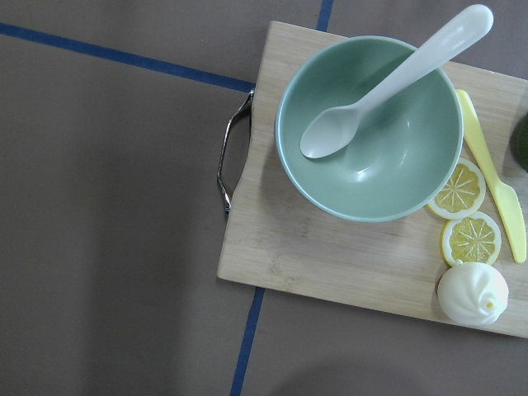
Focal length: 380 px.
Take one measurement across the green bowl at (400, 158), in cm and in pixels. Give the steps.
Actual size ≈ 13.5 cm
Opposite edges: (299, 69), (438, 190)
Size in pixels = √((438 - 299)² + (190 - 69)²) = 184 px
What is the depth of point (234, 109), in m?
0.35
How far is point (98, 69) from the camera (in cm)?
34.7
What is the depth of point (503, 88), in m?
0.36
